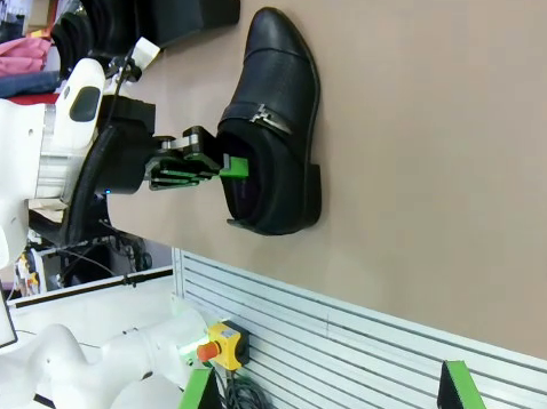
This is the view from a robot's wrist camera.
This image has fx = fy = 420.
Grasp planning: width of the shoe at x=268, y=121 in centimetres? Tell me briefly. 10.0 cm wide.
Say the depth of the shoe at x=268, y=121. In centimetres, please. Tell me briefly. 40.2 cm.
